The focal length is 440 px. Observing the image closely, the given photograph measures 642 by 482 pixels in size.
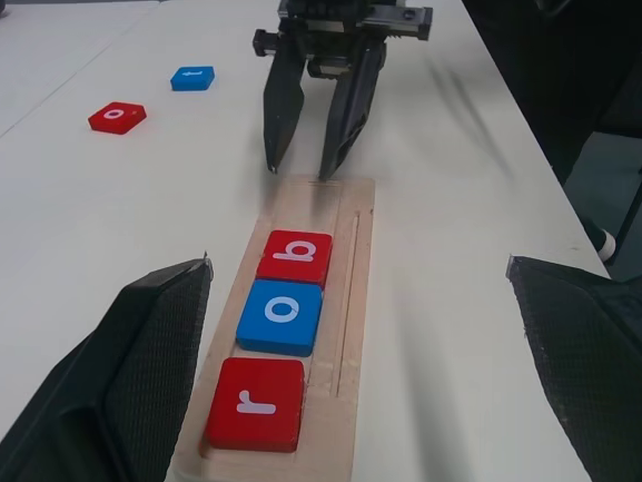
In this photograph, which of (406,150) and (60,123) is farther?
(60,123)

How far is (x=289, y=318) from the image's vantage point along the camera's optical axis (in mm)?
177

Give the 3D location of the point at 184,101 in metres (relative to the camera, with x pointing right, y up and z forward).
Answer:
(-0.109, 0.111, 0.349)

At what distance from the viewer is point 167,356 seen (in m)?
0.078

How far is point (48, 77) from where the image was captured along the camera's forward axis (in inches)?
15.71

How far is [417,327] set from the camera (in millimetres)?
184

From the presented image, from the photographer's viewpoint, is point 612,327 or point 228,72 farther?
point 228,72

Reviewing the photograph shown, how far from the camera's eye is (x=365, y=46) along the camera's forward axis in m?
0.222

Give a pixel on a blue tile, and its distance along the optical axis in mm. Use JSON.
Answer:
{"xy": [194, 76], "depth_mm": 365}

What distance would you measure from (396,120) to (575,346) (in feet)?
0.843

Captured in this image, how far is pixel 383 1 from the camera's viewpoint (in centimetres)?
22.2

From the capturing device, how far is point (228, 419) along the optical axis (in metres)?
0.147

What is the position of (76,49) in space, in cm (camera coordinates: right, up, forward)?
(-25.6, 20.0, 45.6)

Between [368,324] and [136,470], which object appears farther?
[368,324]

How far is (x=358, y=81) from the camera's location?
218mm

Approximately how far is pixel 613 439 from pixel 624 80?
3.272 ft

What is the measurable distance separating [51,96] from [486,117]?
35.0cm

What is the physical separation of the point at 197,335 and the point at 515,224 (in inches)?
7.34
